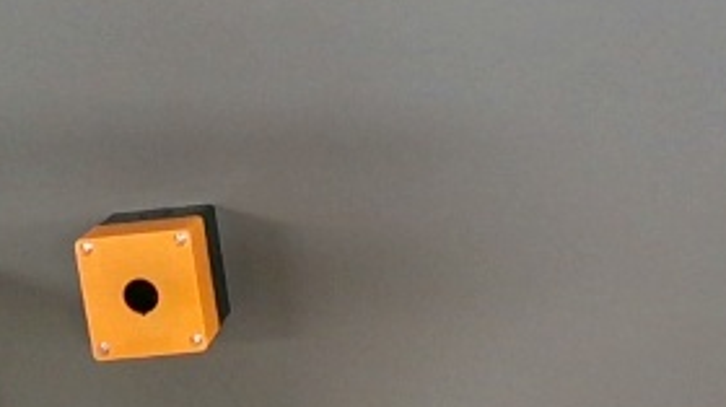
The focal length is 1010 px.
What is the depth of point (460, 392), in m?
0.680
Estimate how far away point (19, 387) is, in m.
0.688
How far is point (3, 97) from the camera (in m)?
0.660
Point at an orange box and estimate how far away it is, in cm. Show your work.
Location: (154, 276)
Endpoints: (83, 294), (222, 274)
Span in pixels = √((222 - 83)² + (294 - 274)²) = 140 px
Real span ≈ 8.4 cm
Distance = focal length · real span / span in pixels = 1010 · 8.4 / 140 = 60.6 cm
